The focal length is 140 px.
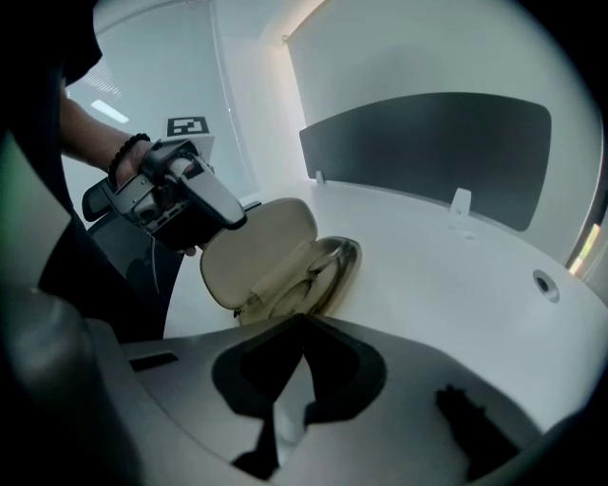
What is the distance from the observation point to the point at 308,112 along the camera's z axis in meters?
0.67

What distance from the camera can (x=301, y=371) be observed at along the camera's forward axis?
10.1 centimetres

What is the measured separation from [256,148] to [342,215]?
726 millimetres

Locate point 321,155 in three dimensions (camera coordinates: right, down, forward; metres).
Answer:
(0.067, -0.348, 0.527)

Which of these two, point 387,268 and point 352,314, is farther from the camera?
point 387,268

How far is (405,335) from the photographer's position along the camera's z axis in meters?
0.11

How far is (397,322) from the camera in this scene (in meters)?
0.12

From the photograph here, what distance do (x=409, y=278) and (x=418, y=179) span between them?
10.66 inches

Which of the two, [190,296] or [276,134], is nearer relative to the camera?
[190,296]

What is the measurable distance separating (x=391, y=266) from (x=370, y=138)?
354 millimetres

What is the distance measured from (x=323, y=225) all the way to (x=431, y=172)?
28.0 cm

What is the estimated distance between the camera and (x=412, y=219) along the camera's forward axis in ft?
0.81

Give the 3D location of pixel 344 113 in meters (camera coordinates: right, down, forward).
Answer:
(0.118, -0.385, 0.340)

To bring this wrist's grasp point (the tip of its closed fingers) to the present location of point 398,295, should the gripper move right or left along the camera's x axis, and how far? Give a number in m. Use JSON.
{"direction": "right", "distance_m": 0.113}

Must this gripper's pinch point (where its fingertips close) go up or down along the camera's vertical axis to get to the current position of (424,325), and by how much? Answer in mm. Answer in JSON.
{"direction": "down", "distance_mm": 30}

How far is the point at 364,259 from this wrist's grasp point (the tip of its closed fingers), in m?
0.13

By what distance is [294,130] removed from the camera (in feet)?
2.48

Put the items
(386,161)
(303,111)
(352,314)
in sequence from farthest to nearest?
(303,111) > (386,161) > (352,314)

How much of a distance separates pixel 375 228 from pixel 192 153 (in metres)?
0.30

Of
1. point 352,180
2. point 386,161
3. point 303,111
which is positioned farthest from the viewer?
point 303,111

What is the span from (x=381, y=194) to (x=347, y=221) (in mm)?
180

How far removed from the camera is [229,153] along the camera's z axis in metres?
0.67

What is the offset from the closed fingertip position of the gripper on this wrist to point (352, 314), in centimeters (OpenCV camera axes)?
(5.8, 2.5, 3.2)

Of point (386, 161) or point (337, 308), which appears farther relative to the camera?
point (386, 161)

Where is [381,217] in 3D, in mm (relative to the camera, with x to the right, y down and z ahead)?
(159, -49, 277)

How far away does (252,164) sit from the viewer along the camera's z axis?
0.75m

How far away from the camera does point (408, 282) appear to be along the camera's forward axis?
15.0 centimetres
